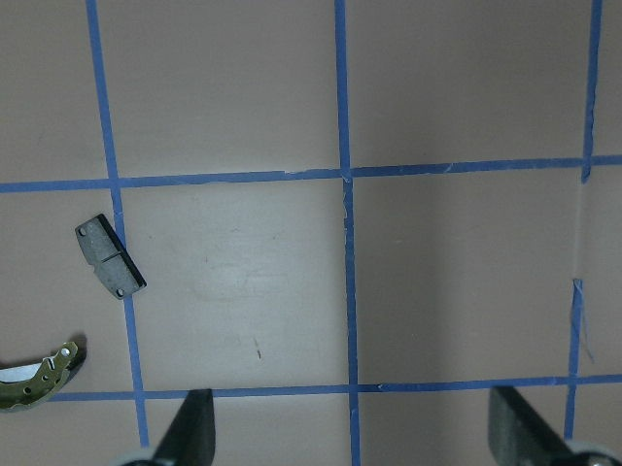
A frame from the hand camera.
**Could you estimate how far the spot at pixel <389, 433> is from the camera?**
~50.7 cm

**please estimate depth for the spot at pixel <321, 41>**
~43.5 cm

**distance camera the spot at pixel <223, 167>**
~45.8 cm

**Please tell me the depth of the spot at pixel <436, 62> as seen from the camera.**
~43.6 cm

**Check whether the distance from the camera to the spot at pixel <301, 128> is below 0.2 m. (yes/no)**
no

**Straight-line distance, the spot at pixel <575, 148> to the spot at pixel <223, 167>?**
~35.4 cm

